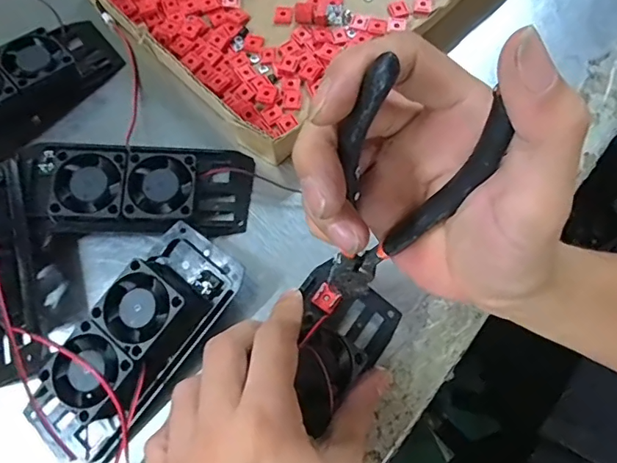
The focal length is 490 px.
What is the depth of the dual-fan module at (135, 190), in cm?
30.6
